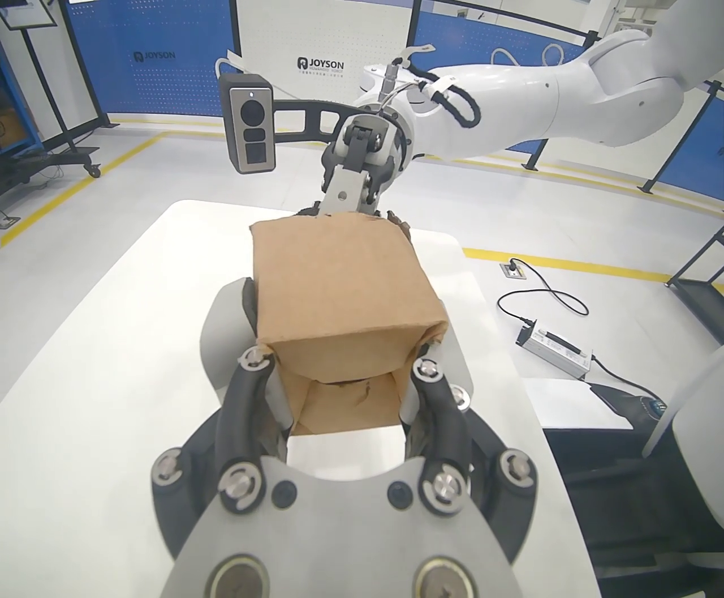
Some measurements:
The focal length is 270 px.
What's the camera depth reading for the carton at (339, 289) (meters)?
roughly 0.11 m
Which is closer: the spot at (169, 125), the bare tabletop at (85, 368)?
the bare tabletop at (85, 368)
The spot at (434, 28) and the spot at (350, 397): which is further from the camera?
the spot at (434, 28)
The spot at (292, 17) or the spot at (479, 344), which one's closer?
the spot at (479, 344)
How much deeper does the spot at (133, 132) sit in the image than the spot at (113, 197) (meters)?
roughly 0.88 m
